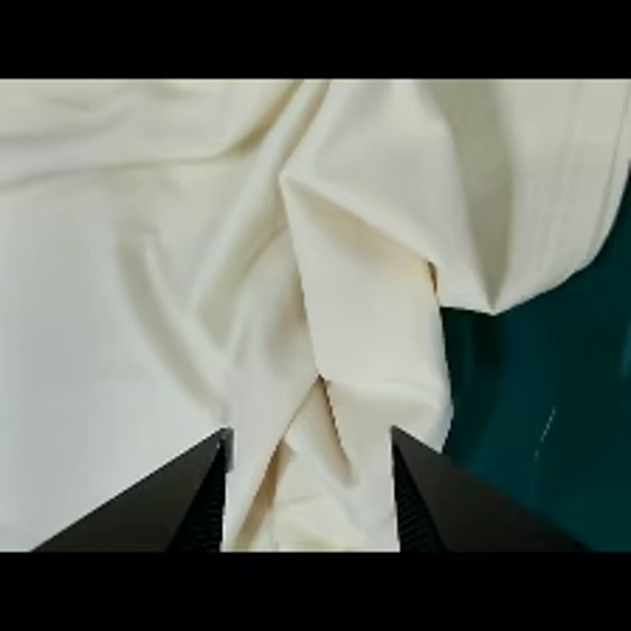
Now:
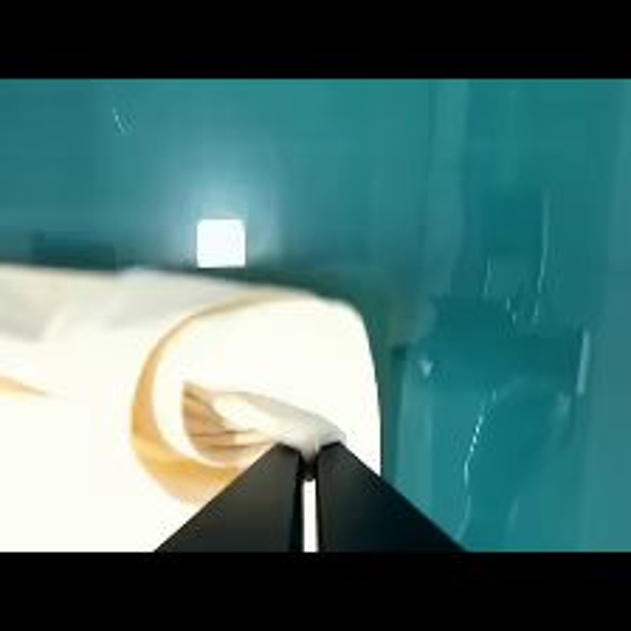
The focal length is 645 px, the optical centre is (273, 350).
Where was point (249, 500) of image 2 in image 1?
on the gripper
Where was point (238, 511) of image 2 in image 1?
on the gripper
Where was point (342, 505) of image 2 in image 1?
on the gripper
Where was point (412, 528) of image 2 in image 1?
on the gripper
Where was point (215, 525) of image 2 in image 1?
on the gripper
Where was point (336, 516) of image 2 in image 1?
on the gripper
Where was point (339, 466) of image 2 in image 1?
on the gripper
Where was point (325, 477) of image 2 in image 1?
on the gripper
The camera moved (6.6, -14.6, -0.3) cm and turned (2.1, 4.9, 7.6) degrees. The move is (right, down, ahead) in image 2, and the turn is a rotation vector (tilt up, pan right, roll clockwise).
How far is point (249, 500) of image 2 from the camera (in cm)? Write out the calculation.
In image 1: it moves with the camera, so can't triangulate
Depth by eye ≈ 12.2 cm
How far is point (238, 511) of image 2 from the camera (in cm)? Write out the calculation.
In image 1: it moves with the camera, so can't triangulate
Depth by eye ≈ 11.7 cm
